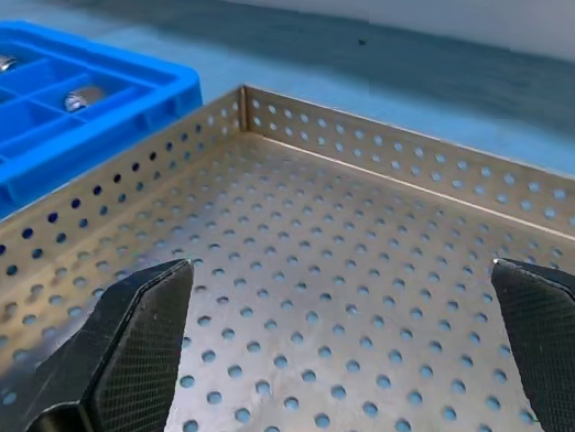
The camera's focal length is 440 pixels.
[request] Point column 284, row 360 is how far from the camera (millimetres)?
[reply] 190 millimetres
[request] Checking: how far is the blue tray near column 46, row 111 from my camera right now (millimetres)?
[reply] 308 millimetres
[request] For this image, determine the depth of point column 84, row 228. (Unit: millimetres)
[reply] 244 millimetres
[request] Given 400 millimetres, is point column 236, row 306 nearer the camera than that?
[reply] yes
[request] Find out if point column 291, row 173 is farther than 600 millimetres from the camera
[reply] no
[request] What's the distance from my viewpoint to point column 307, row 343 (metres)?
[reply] 0.197 metres
